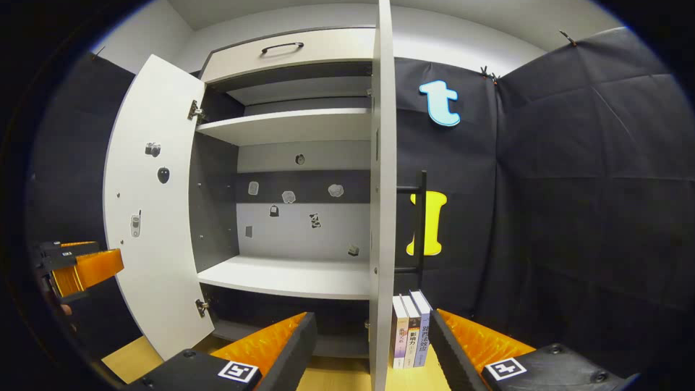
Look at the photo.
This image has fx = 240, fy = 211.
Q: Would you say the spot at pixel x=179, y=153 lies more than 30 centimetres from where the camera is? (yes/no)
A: Yes
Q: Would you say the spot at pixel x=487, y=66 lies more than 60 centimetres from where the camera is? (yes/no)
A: Yes
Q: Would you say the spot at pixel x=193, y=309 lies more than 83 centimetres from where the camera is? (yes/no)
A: No
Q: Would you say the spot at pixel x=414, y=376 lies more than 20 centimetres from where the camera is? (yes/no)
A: Yes
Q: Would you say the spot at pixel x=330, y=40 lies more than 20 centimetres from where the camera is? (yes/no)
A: Yes
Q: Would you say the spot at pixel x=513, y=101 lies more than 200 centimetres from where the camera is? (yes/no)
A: No
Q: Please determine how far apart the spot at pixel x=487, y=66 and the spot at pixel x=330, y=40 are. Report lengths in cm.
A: 93.1 centimetres
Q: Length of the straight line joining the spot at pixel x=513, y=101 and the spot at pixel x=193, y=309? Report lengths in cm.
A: 138.7 centimetres
